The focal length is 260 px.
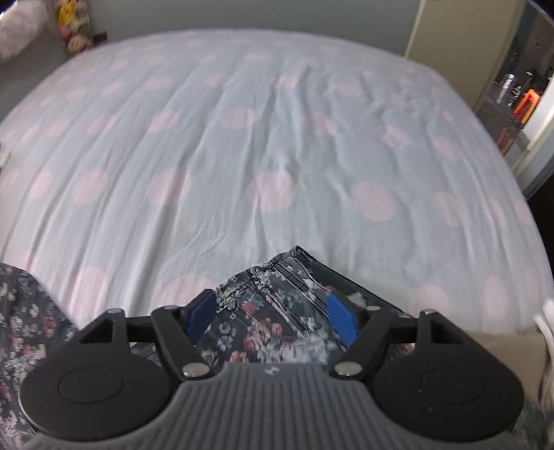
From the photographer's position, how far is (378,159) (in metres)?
0.40

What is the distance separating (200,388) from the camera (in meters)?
0.05

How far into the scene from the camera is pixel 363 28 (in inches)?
44.85

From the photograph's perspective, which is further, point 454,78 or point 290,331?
point 454,78

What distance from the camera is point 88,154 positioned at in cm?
36.2

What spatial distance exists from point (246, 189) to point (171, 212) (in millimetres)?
104

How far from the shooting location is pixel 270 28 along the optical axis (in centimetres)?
124.6

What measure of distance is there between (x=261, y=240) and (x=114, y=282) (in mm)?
188

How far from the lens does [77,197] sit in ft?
1.04

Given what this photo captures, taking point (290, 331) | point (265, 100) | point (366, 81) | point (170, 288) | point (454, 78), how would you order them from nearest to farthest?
1. point (290, 331)
2. point (170, 288)
3. point (265, 100)
4. point (366, 81)
5. point (454, 78)

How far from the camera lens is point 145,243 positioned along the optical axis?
29.3 cm

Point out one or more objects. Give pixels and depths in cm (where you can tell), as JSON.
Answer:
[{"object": "doorway", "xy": [519, 96]}, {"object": "floral cloth", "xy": [24, 311]}, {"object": "floral garment", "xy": [274, 305], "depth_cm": 22.9}, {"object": "white cloth", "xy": [547, 333]}]

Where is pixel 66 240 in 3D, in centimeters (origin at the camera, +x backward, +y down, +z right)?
(-28.0, 1.3, -29.8)

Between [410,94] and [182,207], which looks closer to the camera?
[182,207]

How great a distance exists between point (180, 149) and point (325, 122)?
25.8 centimetres

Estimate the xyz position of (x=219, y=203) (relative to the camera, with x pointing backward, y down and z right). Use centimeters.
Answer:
(-33.0, -3.7, -7.3)

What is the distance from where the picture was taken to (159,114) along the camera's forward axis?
0.42 m

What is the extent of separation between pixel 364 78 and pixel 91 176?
0.67m
